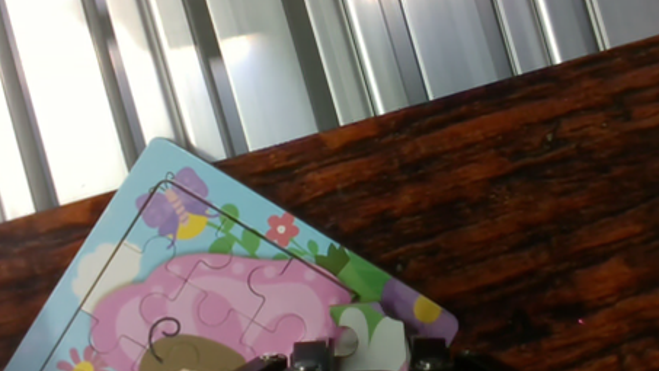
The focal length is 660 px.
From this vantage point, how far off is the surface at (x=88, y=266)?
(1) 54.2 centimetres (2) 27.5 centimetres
(2) 27.5 centimetres
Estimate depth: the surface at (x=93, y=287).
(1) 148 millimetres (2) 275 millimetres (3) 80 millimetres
(2) 275 millimetres
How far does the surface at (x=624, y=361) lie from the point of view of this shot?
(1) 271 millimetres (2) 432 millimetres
(1) 271 millimetres
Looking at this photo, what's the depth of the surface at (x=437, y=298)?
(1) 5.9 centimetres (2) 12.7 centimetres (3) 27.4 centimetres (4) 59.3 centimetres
(3) 27.4 centimetres
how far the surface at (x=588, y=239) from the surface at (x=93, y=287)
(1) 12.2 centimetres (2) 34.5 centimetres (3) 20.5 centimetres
(3) 20.5 centimetres
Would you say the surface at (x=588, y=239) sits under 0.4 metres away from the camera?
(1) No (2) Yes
(2) Yes
